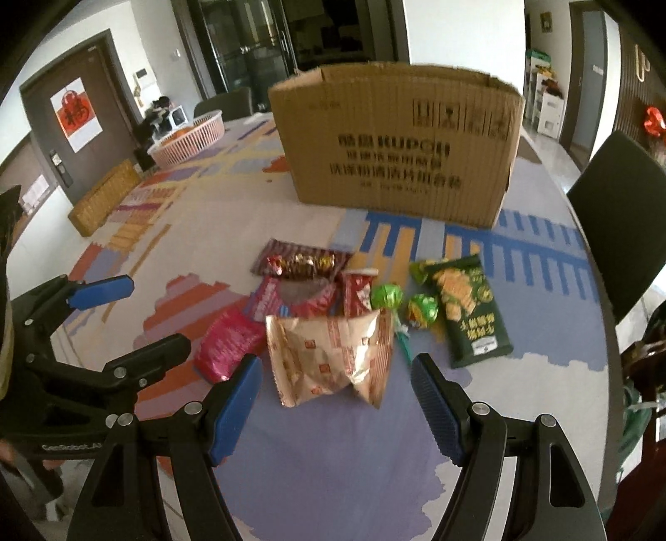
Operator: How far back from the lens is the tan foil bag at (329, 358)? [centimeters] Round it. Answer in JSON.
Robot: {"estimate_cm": 15}
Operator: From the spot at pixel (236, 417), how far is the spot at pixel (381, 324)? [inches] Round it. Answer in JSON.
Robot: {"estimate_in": 4}
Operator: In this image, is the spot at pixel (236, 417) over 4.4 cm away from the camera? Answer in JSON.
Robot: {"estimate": true}
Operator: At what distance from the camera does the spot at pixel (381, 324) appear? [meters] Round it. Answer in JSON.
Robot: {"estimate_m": 0.16}
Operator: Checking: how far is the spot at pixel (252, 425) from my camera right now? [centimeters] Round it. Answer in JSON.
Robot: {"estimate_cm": 16}
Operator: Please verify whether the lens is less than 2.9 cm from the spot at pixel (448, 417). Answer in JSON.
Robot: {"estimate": false}
